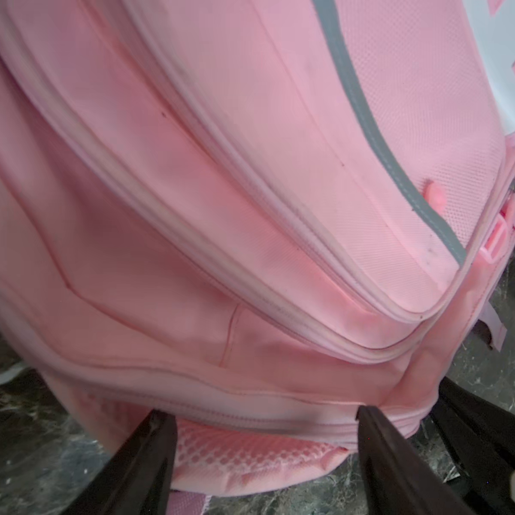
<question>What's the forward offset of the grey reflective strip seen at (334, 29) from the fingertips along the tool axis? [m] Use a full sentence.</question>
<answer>The gripper's remaining advance to be level with the grey reflective strip seen at (334, 29) is 0.050 metres.</answer>
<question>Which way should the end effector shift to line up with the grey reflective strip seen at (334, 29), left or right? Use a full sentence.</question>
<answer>In this image, the grey reflective strip seen at (334, 29) sits on the gripper's right.</answer>
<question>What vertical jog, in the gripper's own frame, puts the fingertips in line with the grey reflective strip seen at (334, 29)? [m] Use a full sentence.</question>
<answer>In the end effector's frame, the vertical correction needed to align with the grey reflective strip seen at (334, 29) is 0.107 metres up.</answer>
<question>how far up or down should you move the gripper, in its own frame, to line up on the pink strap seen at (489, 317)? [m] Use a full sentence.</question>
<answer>In the gripper's frame, the vertical correction needed to align with the pink strap seen at (489, 317) is 0.093 metres down.</answer>
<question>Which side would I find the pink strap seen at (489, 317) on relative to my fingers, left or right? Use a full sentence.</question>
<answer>Relative to the gripper, the pink strap seen at (489, 317) is on the right.</answer>
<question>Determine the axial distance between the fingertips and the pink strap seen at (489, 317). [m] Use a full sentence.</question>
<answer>Only counting the approach direction, the pink strap seen at (489, 317) is forward of the fingertip plane by 0.170 metres.</answer>
